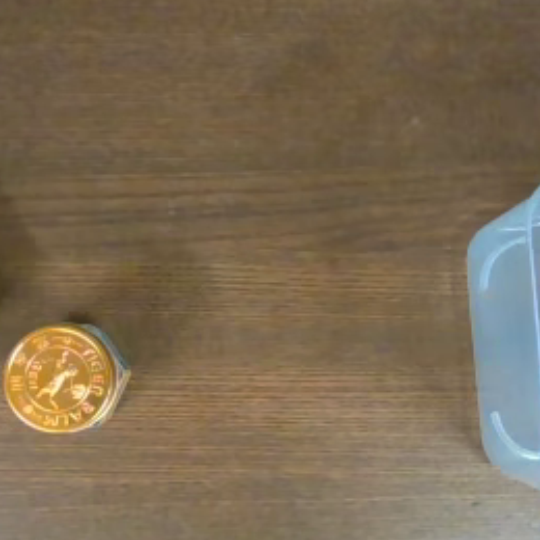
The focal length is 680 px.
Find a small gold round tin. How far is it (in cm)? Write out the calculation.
Pixel: (65, 370)
Edges: (67, 325), (67, 433)
Span in the image = 433 - 325 = 108 px
True span ≈ 3.8 cm
Depth = focal length × true span / span in the image = 680 × 3.8 / 108 = 23.9 cm
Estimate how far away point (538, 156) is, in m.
0.307
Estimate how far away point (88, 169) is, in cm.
29.5
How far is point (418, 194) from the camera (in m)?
0.303
